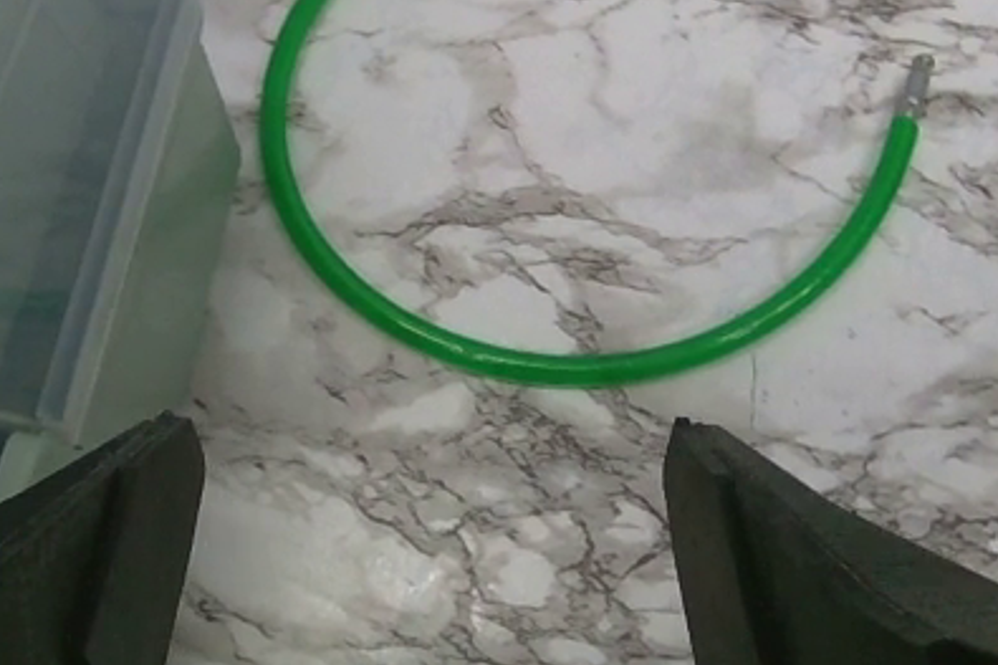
Prompt: Relative to the gripper, is the green tube on the left? Yes or no?
Response: no

Prompt: What is the depth value of the green tube? Reply in plain English.
Response: The camera is 38.6 centimetres from the green tube.

